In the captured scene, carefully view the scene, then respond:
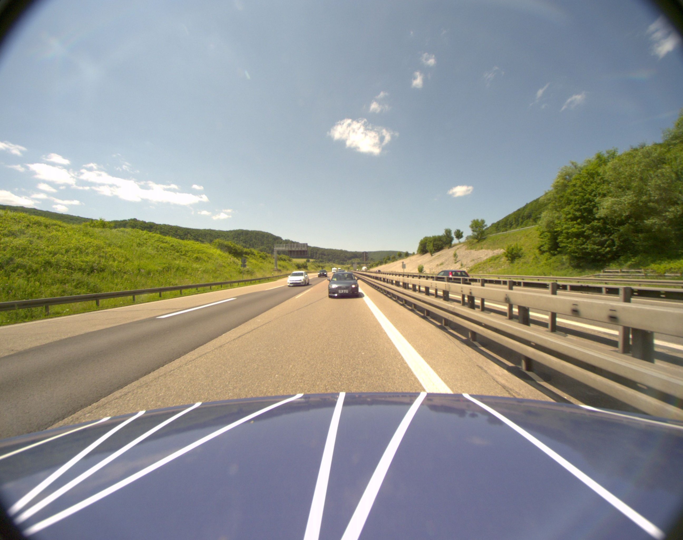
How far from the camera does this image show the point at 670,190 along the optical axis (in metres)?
17.0

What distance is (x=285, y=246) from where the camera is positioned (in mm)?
65420

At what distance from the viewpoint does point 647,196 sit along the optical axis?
1775cm

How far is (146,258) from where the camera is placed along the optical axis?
2320 centimetres

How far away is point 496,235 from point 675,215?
44188 millimetres

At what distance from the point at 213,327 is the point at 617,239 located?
30.1 meters

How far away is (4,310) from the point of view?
8.51 m

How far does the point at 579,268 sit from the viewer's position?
78.1ft

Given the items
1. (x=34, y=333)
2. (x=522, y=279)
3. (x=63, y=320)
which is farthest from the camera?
(x=522, y=279)

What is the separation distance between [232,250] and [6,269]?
1561 inches

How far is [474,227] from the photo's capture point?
6327cm

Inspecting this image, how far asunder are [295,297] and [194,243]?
34767mm

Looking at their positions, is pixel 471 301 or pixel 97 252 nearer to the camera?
pixel 471 301

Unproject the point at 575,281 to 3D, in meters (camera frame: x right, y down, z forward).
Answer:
(19.45, 0.76, 20.08)

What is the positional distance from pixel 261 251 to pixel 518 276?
6247cm

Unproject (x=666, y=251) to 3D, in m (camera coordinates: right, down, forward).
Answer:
(23.99, -1.54, 17.78)

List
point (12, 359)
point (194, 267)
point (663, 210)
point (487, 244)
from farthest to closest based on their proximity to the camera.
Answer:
point (487, 244) > point (194, 267) > point (663, 210) > point (12, 359)

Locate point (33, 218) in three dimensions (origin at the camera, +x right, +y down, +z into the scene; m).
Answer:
(-24.13, -4.26, 18.73)

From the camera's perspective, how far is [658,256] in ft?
59.9

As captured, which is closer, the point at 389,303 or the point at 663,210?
the point at 389,303

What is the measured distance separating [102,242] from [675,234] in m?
45.9

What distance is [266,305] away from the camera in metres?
12.0

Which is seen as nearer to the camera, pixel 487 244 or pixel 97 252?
pixel 97 252
